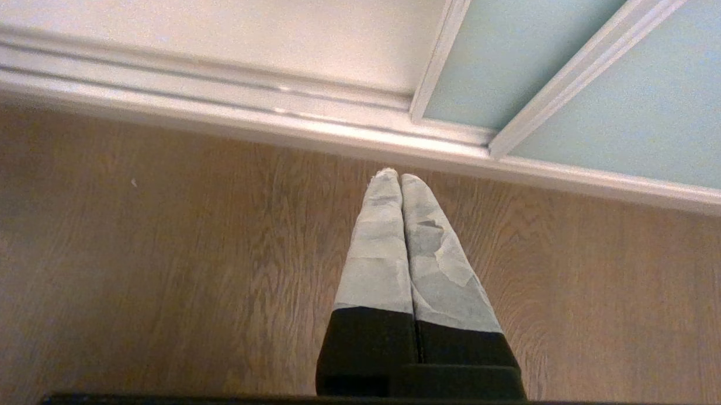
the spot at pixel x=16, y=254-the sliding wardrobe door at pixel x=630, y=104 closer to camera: The sliding wardrobe door at pixel x=630, y=104
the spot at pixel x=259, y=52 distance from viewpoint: 65.0 cm
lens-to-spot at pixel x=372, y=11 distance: 67.5 cm
